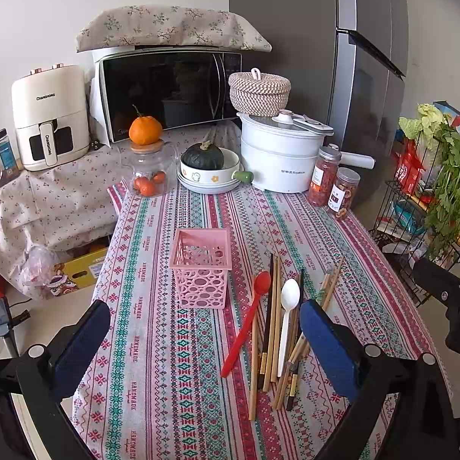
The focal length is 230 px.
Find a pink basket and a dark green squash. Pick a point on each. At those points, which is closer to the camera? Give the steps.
Pink basket: pixel (201, 255), depth ≈ 36.4 cm
Dark green squash: pixel (205, 155), depth ≈ 53.2 cm
Comparison: 36.4 < 53.2
Closer to the camera: pink basket
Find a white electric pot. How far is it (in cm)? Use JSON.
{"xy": [280, 146], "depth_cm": 48.5}
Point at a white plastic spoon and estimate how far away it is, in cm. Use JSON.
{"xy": [291, 293], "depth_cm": 34.5}
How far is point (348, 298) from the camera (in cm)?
34.3
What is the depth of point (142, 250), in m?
0.436
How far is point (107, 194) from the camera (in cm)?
66.8
